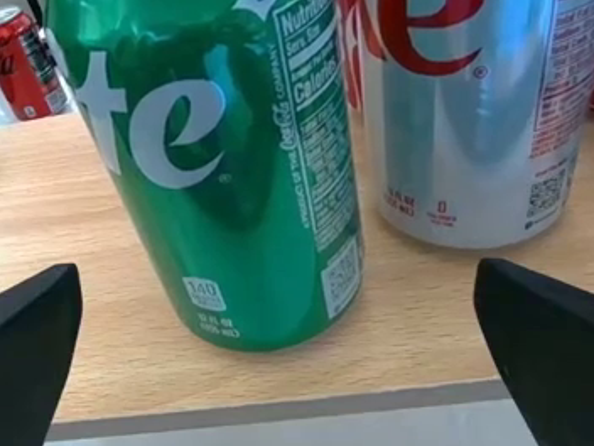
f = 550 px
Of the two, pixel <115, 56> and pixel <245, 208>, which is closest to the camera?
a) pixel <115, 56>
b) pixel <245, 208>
a
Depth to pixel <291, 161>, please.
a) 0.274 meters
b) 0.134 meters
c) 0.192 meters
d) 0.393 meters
b
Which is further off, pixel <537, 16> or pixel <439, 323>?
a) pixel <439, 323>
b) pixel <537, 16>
a
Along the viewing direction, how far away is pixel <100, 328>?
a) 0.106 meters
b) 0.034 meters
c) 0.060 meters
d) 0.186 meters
d
